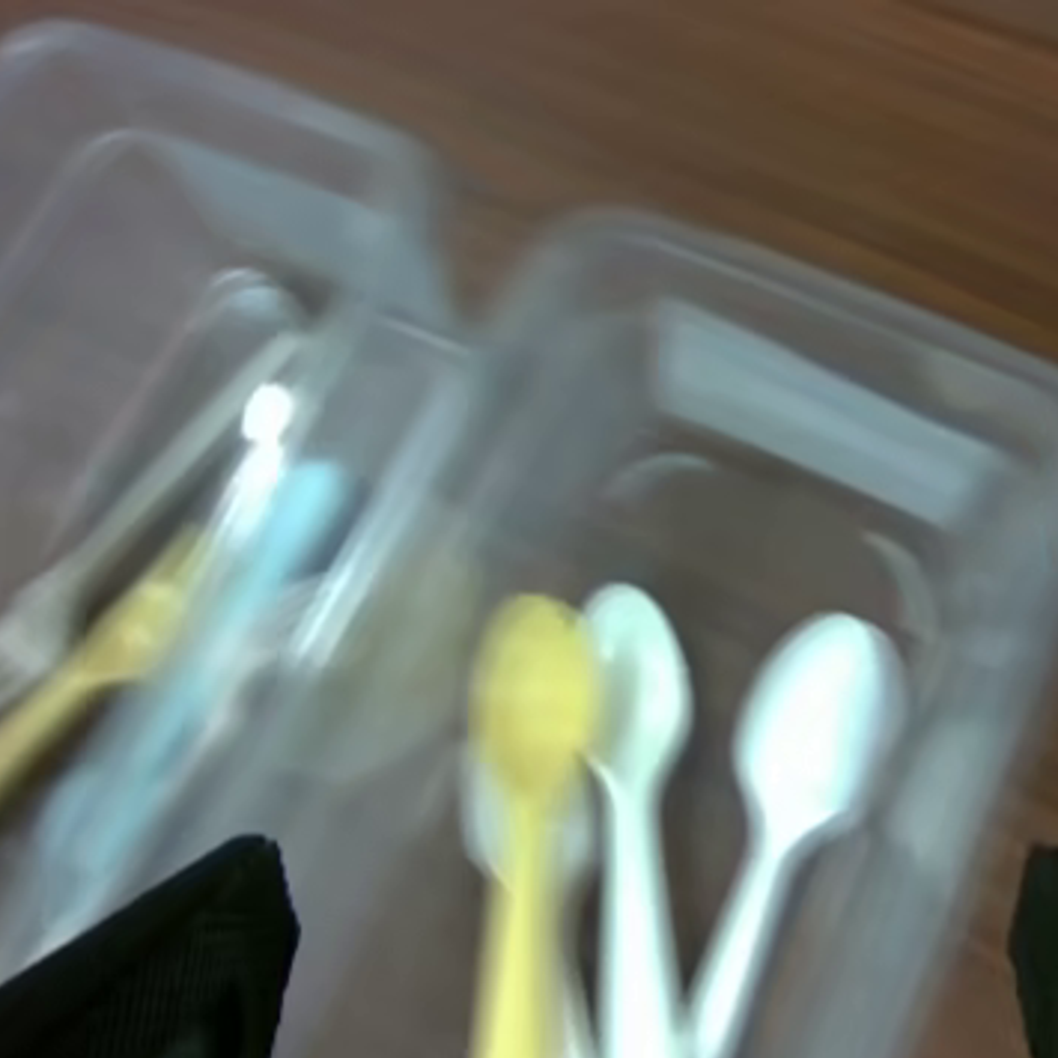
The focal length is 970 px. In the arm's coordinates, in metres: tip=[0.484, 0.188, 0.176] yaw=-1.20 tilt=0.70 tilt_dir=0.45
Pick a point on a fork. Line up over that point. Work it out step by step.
Fork: at (13, 654)
Spot straight below the gripper: (697, 832)
Gap right in the image ~ -0.216 m
Gap up in the image ~ 0.052 m
Image right, in the arm's axes = (cos(yaw), sin(yaw)) = (cos(-1.20), sin(-1.20)) = (0.362, -0.932)
Image up, in the arm's axes = (-sin(yaw), cos(yaw)) = (0.932, 0.362)
Move = gap right * image right + gap up * image up = -0.216 * (0.362, -0.932) + 0.052 * (0.932, 0.362) = (-0.030, 0.220) m
Target = tip + move = (0.484, 0.188) + (-0.030, 0.220) = (0.454, 0.408) m
Length of the move = sqrt((-0.030)**2 + 0.220**2) = 0.222 m
Lined up already (within 0.02 m)? 0.222 >= 0.02, so no
